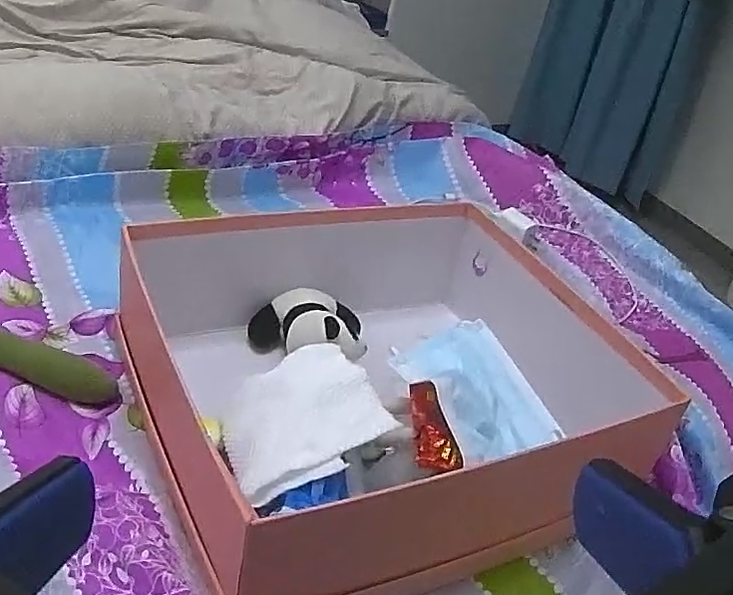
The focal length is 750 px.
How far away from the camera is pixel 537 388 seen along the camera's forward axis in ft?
2.166

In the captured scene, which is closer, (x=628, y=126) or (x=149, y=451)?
(x=149, y=451)

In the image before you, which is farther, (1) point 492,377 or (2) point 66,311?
(2) point 66,311

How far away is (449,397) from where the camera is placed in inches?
21.41

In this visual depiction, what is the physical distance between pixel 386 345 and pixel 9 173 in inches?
17.64

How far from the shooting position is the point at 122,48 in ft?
3.391

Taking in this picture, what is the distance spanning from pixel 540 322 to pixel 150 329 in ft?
1.104

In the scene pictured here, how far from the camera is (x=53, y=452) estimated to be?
512 mm

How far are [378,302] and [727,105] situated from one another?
80.23 inches

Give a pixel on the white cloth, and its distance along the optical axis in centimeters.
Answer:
[306, 419], 50.4 centimeters

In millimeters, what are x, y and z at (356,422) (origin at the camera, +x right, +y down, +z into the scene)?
(-7, 84, 502)

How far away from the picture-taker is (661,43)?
2.208 m

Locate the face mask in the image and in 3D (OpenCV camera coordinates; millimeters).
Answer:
(481, 387), at (88, 69, 567)

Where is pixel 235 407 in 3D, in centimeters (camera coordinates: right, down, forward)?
(-9.7, 8.1, 54.6)

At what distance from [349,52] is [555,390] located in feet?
2.646

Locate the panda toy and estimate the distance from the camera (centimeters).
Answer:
(306, 318), 61.2 centimeters

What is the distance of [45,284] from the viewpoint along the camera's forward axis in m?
0.656

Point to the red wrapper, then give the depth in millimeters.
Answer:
(433,435), 526 millimeters

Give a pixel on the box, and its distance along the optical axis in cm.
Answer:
(438, 540), 43.3 cm

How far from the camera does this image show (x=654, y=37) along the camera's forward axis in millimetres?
2223

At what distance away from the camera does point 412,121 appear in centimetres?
110.6

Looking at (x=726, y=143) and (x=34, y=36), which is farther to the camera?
(x=726, y=143)
